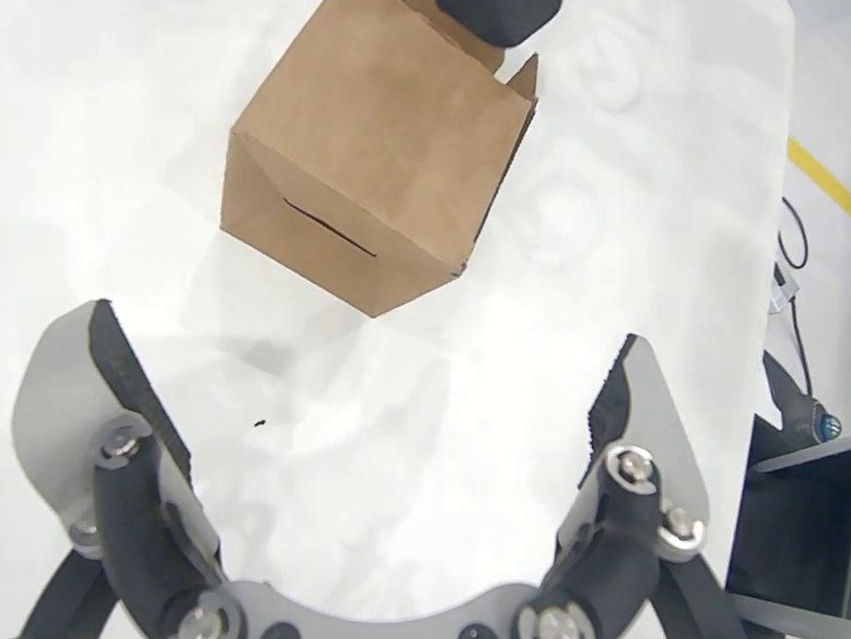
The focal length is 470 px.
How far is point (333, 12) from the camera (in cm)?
14.8
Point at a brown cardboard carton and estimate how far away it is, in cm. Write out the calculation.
Position in the image: (367, 162)
Edges: (273, 69), (493, 198)
Size in the image = sqrt((493 - 273)**2 + (198 - 69)**2) = 255 px
Real size ~ 8.0 cm
Distance from the camera = focal length * real size / size in the image = 470 * 8.0 / 255 = 14.7 cm
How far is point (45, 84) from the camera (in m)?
0.185
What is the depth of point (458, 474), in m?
0.226
